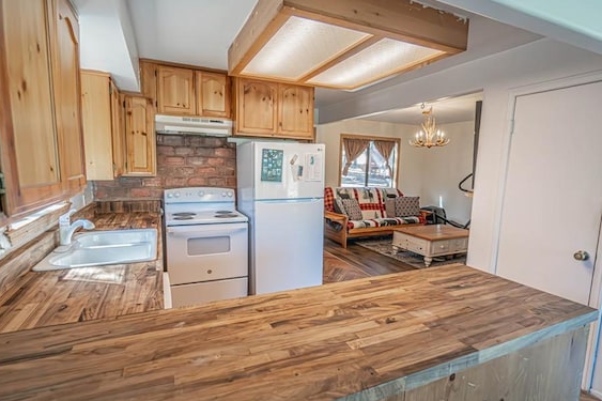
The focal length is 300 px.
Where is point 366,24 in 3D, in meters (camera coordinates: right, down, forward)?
(0.30, -0.80, 1.38)

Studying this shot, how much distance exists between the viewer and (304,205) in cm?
315

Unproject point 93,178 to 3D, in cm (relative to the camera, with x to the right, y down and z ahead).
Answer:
(-146, -16, 207)

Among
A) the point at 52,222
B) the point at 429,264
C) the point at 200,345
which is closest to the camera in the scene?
the point at 200,345

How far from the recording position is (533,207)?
2205mm

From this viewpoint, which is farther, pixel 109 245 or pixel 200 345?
pixel 109 245

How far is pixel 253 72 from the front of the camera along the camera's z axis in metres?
2.01

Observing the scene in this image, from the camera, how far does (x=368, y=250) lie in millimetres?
5191

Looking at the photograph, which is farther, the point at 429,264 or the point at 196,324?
the point at 429,264

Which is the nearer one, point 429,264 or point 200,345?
point 200,345

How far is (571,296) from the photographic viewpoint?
2.02m

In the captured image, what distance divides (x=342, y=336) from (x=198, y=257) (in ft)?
7.14

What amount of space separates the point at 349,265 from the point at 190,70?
126 inches

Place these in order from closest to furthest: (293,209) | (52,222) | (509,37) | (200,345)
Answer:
(200,345)
(52,222)
(509,37)
(293,209)

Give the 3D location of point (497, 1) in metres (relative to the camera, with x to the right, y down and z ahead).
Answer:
(0.66, -0.67, 1.04)

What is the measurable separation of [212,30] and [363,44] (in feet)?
3.76

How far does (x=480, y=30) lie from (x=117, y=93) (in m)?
2.76

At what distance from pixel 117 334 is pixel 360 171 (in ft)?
21.1

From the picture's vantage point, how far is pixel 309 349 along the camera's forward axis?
2.60 ft

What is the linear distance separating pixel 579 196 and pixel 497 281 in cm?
115

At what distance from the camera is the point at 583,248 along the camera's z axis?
1.95 m

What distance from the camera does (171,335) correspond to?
0.83m

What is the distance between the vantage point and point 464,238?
4.64 m
